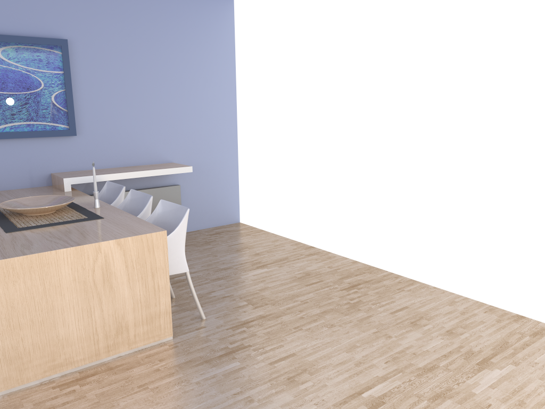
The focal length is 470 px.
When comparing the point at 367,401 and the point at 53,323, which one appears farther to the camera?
the point at 53,323

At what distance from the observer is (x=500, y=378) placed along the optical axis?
254 cm

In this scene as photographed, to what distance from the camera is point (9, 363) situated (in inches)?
96.4

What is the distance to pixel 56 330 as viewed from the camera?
101 inches

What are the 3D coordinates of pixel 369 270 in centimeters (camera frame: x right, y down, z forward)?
(87, 59, 423)

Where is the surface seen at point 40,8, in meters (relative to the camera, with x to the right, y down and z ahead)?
(-2.13, -1.80, 4.34)

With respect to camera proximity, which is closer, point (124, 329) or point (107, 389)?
point (107, 389)

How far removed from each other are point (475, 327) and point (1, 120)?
166 inches

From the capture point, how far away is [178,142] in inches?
211

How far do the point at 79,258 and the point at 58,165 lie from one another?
240 centimetres

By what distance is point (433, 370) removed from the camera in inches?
103

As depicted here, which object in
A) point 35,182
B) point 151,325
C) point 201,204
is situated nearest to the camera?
point 151,325

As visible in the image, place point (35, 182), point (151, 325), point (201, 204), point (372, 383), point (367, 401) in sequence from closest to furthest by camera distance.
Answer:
point (367, 401), point (372, 383), point (151, 325), point (35, 182), point (201, 204)

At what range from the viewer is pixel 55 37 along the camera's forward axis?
14.6 ft

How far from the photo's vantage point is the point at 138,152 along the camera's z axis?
5.11m

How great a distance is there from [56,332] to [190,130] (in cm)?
327

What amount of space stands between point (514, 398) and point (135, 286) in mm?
2136

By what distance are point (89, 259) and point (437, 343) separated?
213 centimetres

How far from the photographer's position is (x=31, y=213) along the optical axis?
10.7 ft

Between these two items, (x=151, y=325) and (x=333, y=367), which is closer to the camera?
(x=333, y=367)

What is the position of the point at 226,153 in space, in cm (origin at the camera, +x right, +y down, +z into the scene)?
(-56, -63, 579)

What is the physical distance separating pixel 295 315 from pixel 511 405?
1.46m

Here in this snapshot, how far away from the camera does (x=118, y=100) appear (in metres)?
4.90
